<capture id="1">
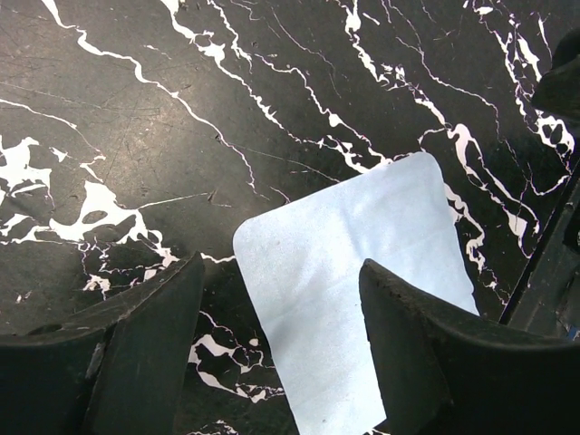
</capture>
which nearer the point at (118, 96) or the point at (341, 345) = The point at (118, 96).
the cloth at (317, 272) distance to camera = 7.5 inches.
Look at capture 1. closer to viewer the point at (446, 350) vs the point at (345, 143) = The point at (446, 350).
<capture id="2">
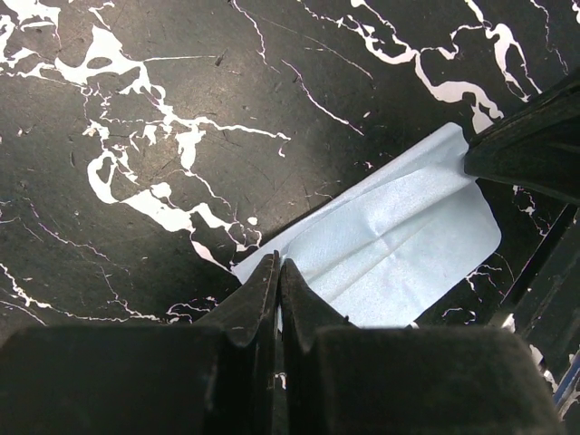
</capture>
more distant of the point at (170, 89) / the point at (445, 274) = The point at (445, 274).
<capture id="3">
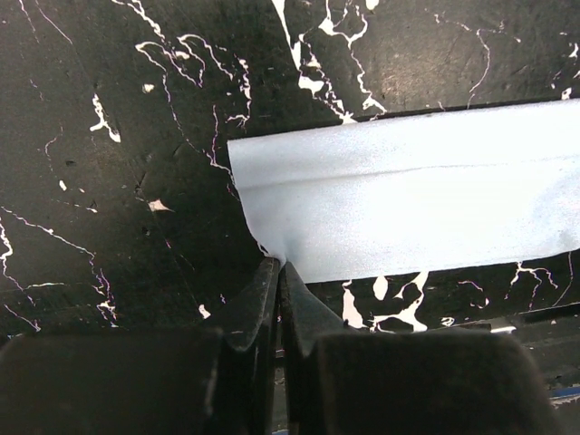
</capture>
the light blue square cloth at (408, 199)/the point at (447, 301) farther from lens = The point at (447, 301).
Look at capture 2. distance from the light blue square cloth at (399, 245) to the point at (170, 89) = 5.4 inches.
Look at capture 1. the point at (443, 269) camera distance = 8.7 inches.
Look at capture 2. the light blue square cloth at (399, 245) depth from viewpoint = 7.4 inches.
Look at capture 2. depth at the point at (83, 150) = 5.9 inches.
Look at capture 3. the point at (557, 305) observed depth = 6.6 inches.
